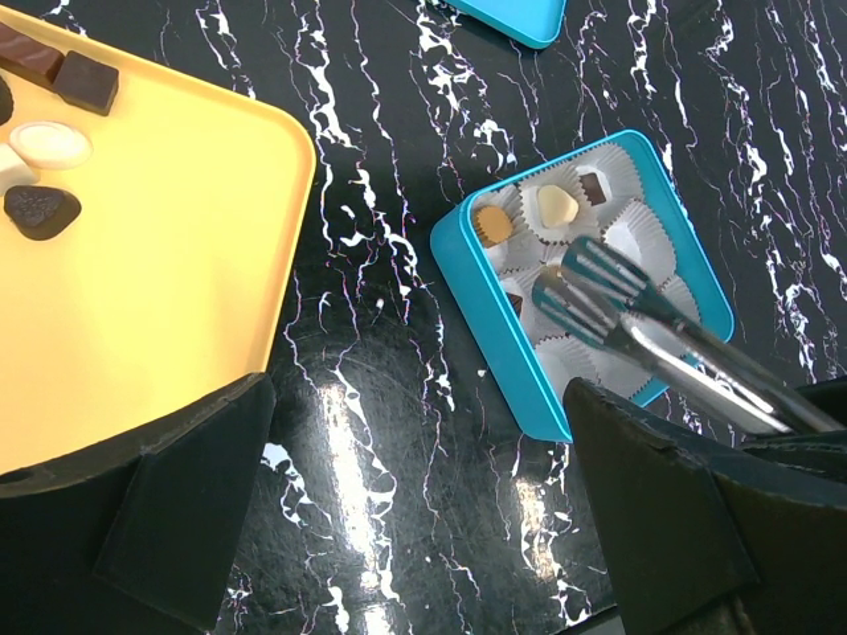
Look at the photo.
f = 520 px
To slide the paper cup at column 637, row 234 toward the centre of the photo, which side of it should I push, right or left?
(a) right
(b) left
(a) right
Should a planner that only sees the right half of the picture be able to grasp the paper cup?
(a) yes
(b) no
(a) yes
